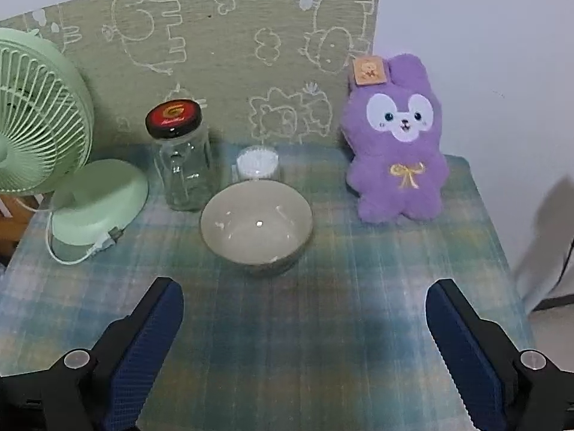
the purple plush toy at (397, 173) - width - 12.4 cm
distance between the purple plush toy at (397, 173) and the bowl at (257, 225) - 18.4 cm
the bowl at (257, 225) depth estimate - 44.4 cm
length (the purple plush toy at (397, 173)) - 20.8 cm
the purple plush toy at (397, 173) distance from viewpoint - 45.2 cm
